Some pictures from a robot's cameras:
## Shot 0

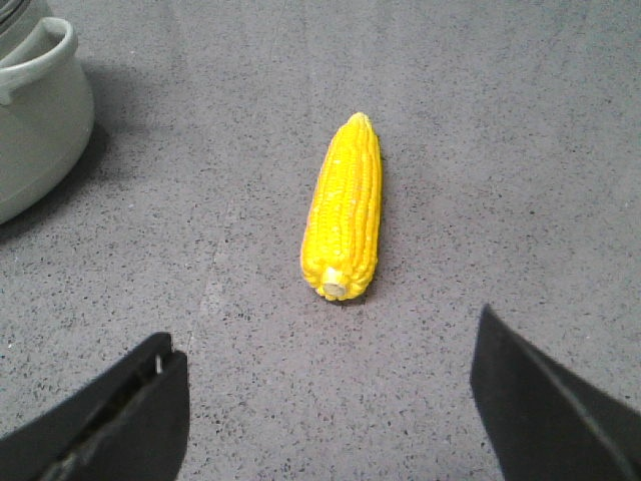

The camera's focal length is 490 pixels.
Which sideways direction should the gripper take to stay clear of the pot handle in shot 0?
Right
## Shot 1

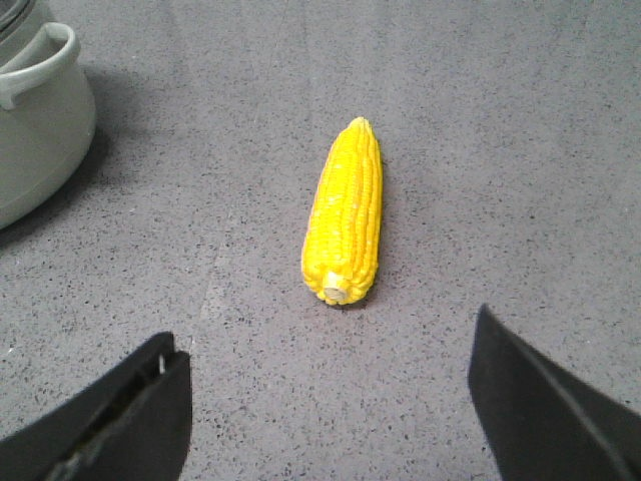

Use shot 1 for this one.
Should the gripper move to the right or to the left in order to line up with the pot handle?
Left
